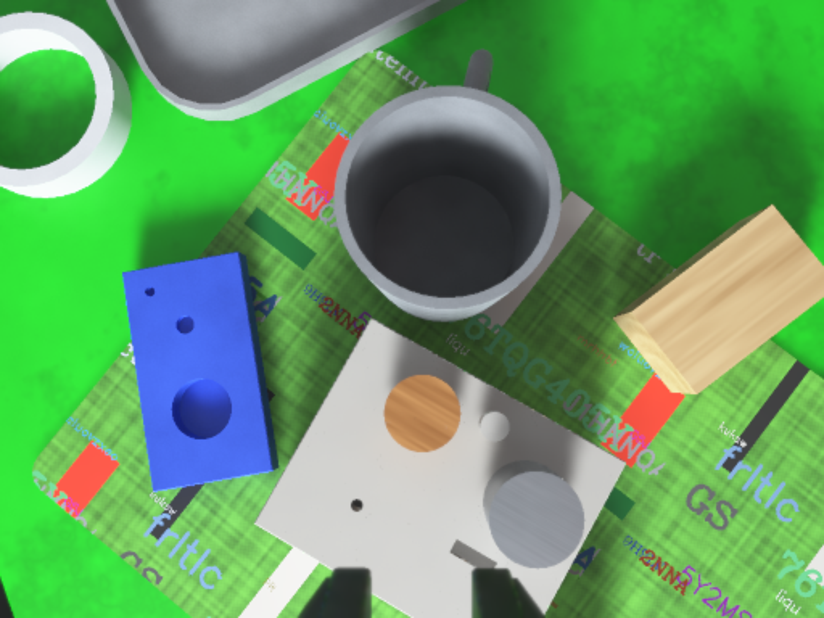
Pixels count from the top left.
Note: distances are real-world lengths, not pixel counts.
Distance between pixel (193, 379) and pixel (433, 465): 137 millimetres
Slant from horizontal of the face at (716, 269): 0 deg
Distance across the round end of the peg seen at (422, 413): 32 millimetres
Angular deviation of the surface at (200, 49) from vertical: 90 deg
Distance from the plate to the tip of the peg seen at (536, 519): 36 millimetres
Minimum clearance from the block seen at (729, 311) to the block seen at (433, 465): 49 millimetres
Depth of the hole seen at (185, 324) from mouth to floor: 4 millimetres
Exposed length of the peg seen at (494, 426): 12 millimetres
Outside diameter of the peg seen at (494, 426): 12 millimetres
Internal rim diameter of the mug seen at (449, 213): 79 millimetres
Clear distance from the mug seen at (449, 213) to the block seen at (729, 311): 55 millimetres
